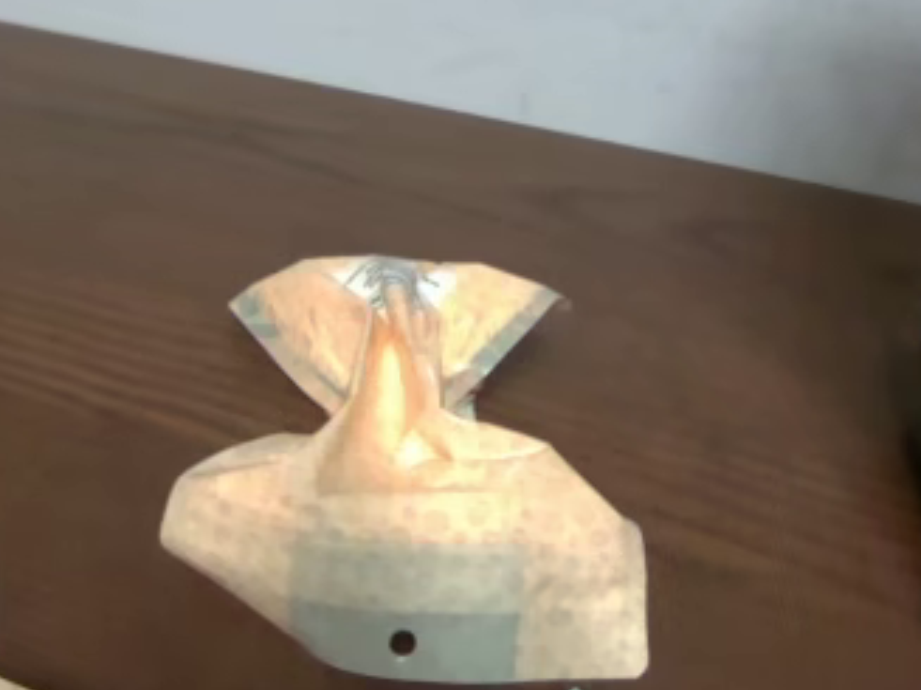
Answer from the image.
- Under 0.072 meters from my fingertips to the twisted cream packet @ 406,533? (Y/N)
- N
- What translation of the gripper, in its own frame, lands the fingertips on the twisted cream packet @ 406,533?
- 0.002 meters to the left, 0.118 meters down, 0.127 meters forward
